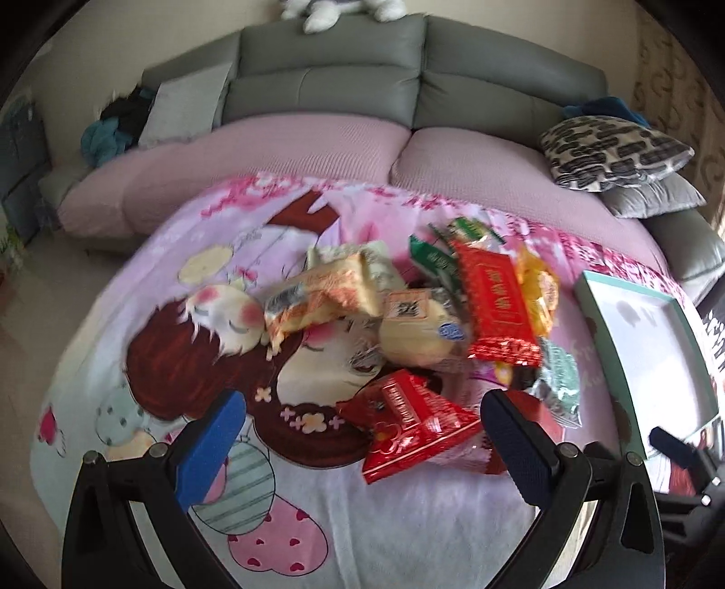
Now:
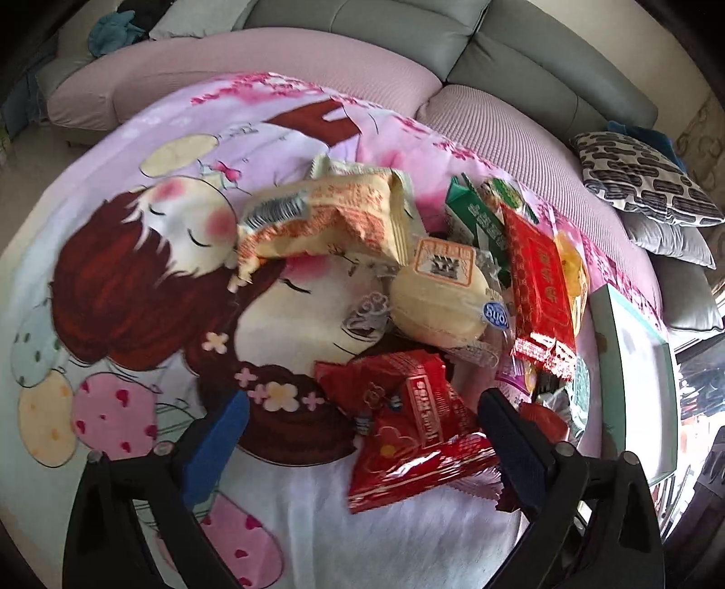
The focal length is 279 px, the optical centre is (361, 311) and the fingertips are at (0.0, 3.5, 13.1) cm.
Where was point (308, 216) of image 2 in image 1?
[308, 299]
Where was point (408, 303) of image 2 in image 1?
[389, 341]
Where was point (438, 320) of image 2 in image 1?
[413, 348]
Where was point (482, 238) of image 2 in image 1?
[444, 275]
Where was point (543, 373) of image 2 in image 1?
[516, 366]
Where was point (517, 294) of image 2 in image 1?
[469, 313]
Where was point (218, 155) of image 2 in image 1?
[237, 262]
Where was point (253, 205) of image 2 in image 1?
[271, 296]
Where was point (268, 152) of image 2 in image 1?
[273, 252]
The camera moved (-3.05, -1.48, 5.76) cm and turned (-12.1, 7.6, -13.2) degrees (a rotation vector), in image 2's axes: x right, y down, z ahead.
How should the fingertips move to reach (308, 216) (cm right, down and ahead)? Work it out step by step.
Same point in image 1: (308, 299)
Lens distortion: too large to triangulate
Estimated depth ≈ 12.3 cm
Right of the camera ≈ -2.4 cm
Down from the camera ≈ -4.4 cm
Offset = (right, down, depth) - fingertips = (-2.4, -4.4, 12.3) - (0.0, 3.5, 13.1) = (-2.4, -7.9, -0.8) cm
Would closing now pinch that exact spot? no
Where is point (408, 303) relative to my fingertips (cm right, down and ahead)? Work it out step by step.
Same point in image 1: (389, 341)
Lens distortion: small
With the camera's turn undone = (389, 341) rotated by (12.1, -7.6, 13.2) degrees = (351, 284)
Shift in x = 351 - 408 = -57 px
Pixels from centre = 351 - 361 = -10 px
Depth = (focal length × move right - pixels from centre × move ahead) / shift = (279 × (-3.05) - (-10) × 5.76) / (-57) = (-850.95 - (-57.6)) / (-57) = -793.35 / (-57) = 13.9 cm
Right of the camera = (x - centre x) × depth / focal length = (408 - 361) × 13.9 / 279 = 2.3 cm
Down from the camera = (y - centre y) × depth / focal length = (303 - 311) × 13.9 / 279 = -0.4 cm
Offset = (right, down, depth) - fingertips = (2.3, -0.4, 13.9) - (0.0, 3.5, 13.1) = (2.3, -3.9, 0.8) cm
Would closing now pinch that exact spot? no
